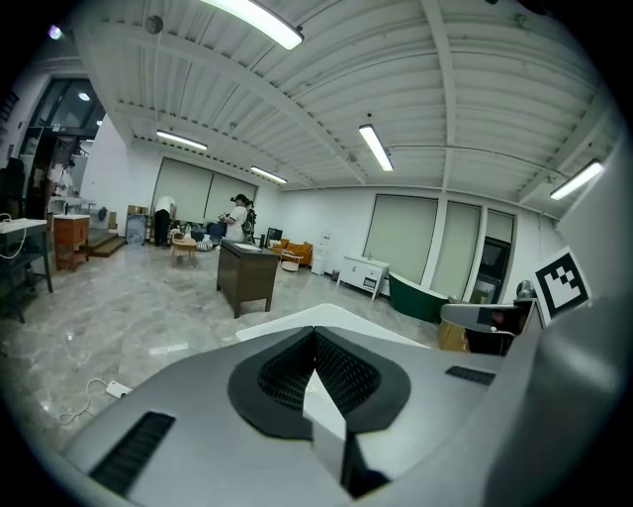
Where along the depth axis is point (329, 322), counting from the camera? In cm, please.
about 97.6 cm
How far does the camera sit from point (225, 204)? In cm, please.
about 446.8 cm
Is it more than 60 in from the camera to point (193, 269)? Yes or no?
yes
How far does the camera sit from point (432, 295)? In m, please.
about 2.141 m
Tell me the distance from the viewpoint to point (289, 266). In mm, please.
about 3873 mm
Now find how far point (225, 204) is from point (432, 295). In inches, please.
about 238.2 in
